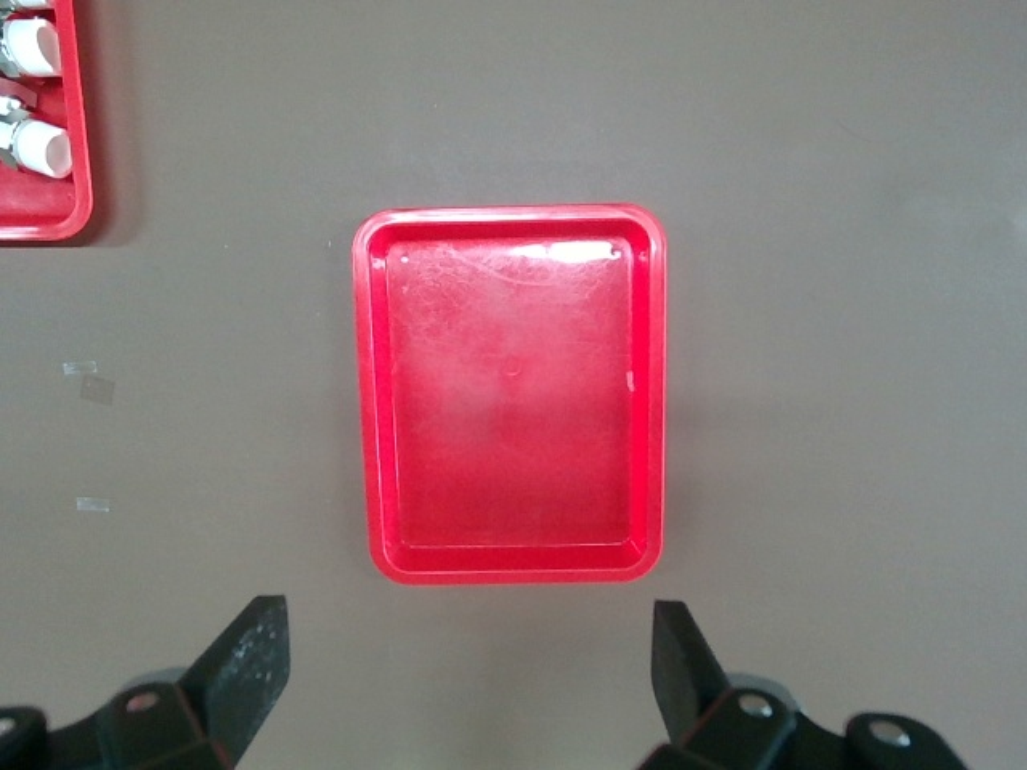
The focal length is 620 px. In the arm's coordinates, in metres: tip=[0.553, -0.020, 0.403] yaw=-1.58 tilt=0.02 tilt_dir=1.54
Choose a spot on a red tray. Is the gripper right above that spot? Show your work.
Red tray: pixel (511, 345)
Spot straight below the gripper: (512, 400)
Error right in the image ~ 0.000 m
Error up in the image ~ 0.050 m
Image right, in the arm's axes = (cos(yaw), sin(yaw)) = (cos(-1.58), sin(-1.58)) = (-0.009, -1.000)
Image up, in the arm's axes = (-sin(yaw), cos(yaw)) = (1.000, -0.009)
Move = error right * image right + error up * image up = 0.000 * (-0.009, -1.000) + 0.050 * (1.000, -0.009) = (0.050, 0.000) m
New position = tip + move = (0.553, -0.020) + (0.050, 0.000) = (0.603, -0.020) m
Length of the move = sqrt(0.050**2 + 0.000**2) = 0.050 m
Lined up (within 0.02 m)? 0.050 >= 0.02, so no
